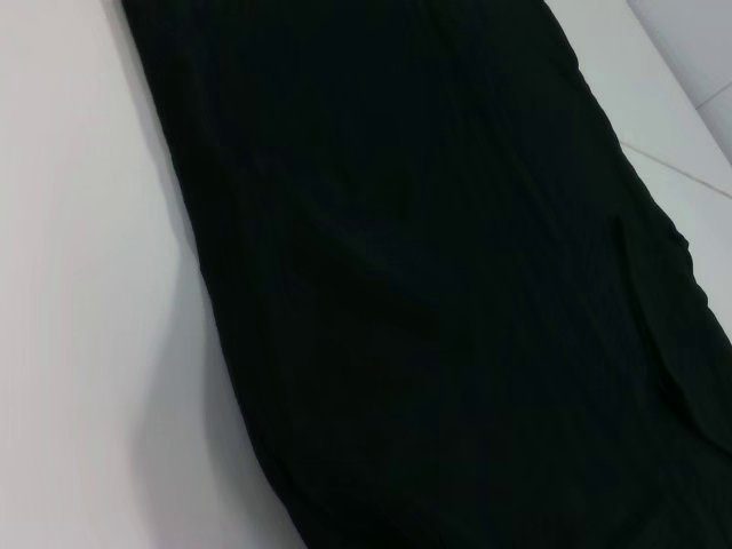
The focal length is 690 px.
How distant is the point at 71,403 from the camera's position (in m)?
0.19

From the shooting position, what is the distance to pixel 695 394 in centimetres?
45.7

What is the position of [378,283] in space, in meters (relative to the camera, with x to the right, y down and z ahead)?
(0.008, 0.002, 0.299)

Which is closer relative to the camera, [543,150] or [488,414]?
[488,414]

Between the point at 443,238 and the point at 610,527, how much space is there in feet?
0.52

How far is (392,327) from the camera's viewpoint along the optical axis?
29.4cm

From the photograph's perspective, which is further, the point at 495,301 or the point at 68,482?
the point at 495,301

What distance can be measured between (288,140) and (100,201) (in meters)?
0.11

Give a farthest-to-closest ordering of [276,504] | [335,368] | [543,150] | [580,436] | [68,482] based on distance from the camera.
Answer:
[543,150]
[580,436]
[335,368]
[276,504]
[68,482]

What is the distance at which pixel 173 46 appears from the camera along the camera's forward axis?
0.29 meters

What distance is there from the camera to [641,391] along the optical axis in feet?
1.36

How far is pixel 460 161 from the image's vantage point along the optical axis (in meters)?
0.42

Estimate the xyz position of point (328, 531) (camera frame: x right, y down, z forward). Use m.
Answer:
(-0.009, 0.081, 0.224)

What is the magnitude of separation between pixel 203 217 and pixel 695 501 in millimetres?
311

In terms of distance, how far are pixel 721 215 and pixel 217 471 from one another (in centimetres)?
71.3

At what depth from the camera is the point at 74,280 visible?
0.21 m

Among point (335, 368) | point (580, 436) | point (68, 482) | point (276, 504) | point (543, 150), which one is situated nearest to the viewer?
point (68, 482)

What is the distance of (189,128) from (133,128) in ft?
0.08

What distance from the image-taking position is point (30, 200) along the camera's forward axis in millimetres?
212

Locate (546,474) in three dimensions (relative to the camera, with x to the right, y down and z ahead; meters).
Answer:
(0.083, 0.087, 0.310)

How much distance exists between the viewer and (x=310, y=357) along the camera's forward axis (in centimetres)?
25.4

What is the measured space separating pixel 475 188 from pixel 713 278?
32.2 cm

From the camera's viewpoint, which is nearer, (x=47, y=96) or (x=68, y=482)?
(x=68, y=482)
